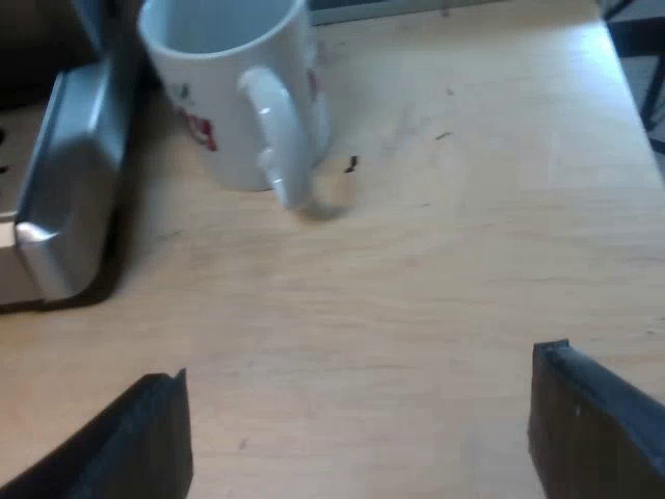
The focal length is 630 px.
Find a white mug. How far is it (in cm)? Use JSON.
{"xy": [234, 61], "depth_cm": 28.8}
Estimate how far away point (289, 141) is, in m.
0.291
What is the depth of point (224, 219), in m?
0.354
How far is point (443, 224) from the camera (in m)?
0.332
